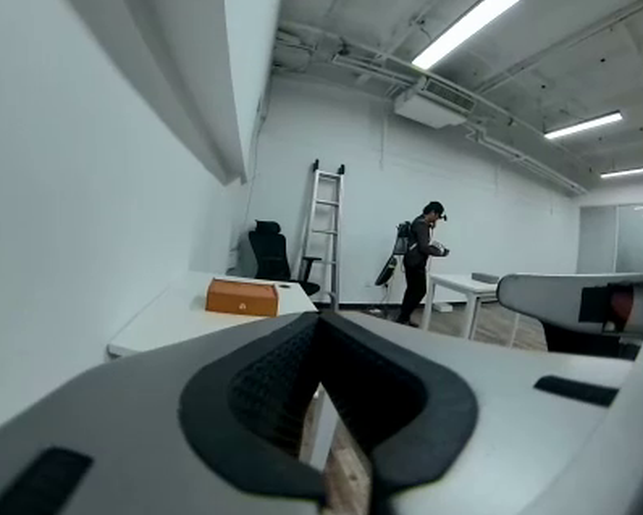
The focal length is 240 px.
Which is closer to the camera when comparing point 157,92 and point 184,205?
point 157,92

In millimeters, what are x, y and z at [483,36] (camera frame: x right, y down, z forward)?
(1941, -2404, 1727)

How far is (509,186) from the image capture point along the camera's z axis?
422.1 cm

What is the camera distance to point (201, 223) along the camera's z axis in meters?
1.419

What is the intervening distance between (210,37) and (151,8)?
14.4 cm

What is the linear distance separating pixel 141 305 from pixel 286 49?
3051 mm

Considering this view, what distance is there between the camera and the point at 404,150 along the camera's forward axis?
11.275 ft

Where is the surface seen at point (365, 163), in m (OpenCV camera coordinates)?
(0.654, -1.334, 3.293)

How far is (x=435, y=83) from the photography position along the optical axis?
242.5cm

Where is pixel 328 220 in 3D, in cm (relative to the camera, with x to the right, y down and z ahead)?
(9.8, -49.2, 323.8)

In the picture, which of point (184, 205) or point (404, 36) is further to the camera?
point (404, 36)

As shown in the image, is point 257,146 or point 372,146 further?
point 372,146

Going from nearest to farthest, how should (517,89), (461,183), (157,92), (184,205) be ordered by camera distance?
(157,92), (184,205), (517,89), (461,183)

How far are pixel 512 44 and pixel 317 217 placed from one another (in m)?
3.356

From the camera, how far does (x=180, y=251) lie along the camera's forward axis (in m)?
1.044

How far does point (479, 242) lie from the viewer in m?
4.083

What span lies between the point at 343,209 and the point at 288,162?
987 mm

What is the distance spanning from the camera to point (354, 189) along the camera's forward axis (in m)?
3.294

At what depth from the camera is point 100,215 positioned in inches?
15.16

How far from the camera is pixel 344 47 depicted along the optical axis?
187.2cm

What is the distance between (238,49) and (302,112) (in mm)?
2818

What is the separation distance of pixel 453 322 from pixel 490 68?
3638mm

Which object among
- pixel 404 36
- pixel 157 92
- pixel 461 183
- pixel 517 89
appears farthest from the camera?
pixel 461 183
